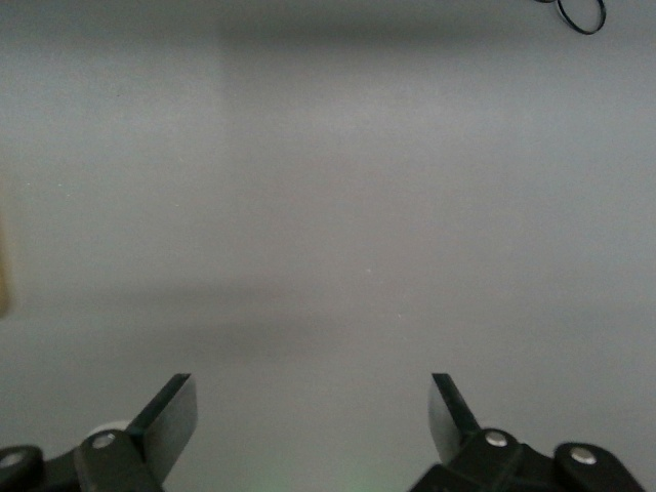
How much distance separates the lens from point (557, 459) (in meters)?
0.10

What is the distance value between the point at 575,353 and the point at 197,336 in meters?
0.60

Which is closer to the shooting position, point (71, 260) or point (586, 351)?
point (71, 260)

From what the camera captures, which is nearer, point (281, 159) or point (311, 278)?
point (281, 159)

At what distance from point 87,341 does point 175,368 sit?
0.14 meters

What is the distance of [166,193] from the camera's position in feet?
1.83

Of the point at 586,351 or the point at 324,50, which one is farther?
the point at 586,351

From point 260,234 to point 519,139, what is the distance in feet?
1.29

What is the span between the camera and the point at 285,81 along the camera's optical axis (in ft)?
1.75

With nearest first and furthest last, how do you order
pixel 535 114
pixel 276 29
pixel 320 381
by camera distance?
pixel 276 29
pixel 535 114
pixel 320 381

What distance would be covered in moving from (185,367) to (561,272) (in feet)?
1.95

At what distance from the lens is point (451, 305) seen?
607mm

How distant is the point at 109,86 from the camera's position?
52.6cm

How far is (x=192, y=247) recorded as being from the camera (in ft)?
1.88

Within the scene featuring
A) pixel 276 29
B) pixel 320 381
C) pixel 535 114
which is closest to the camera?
pixel 276 29

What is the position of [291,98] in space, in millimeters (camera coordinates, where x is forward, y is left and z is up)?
(538, 53, 202)

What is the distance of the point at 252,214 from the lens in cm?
56.7

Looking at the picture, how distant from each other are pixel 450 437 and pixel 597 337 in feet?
2.11

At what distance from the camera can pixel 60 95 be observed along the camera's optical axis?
1.727ft

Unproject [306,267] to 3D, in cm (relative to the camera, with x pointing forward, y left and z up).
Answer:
(58.6, 3.5, -2.9)

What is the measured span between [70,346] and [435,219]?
58.1 centimetres

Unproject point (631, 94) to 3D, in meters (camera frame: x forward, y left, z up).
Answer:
(0.553, -0.424, 0.215)

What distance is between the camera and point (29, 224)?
559 mm
